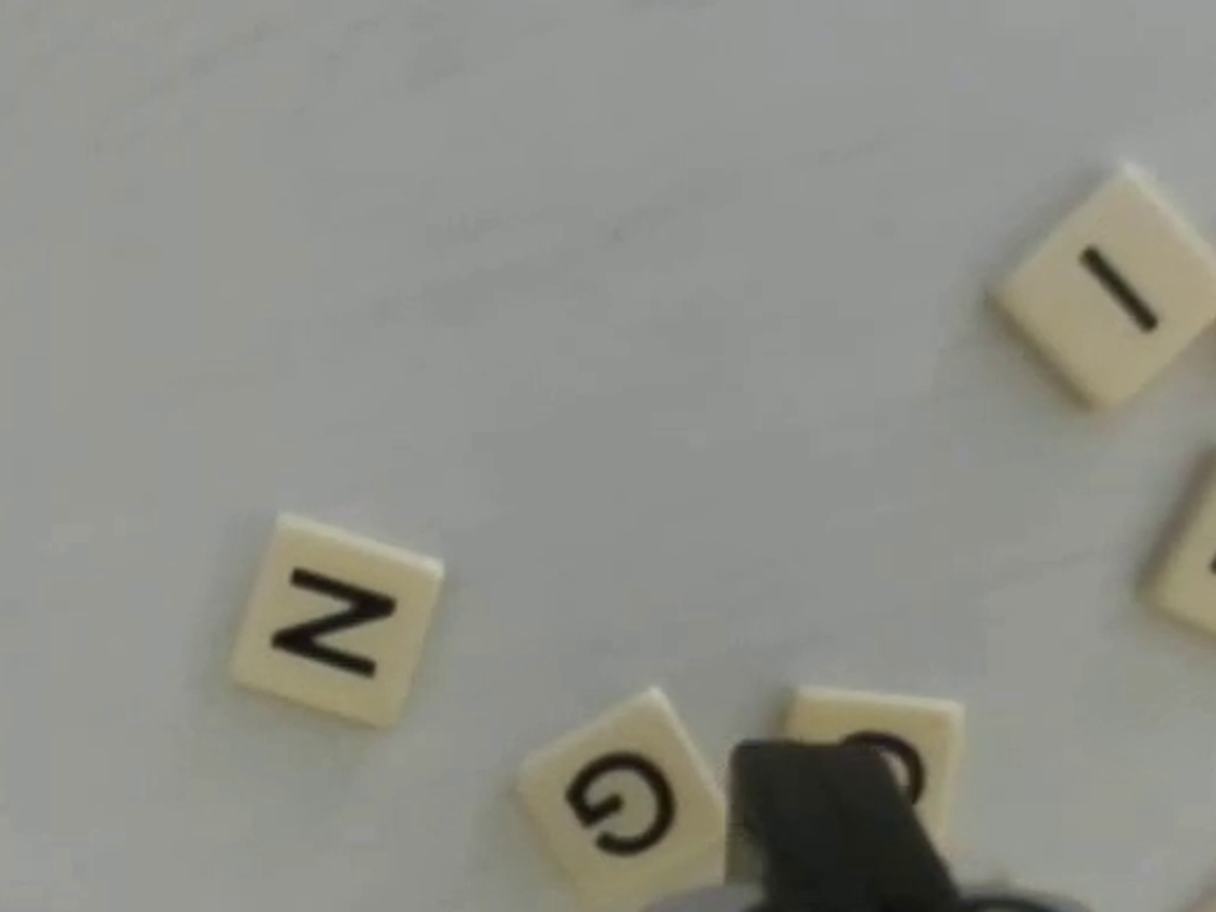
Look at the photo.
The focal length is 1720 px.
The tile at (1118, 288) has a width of 1.9 cm.
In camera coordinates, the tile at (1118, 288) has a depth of 17.4 cm.
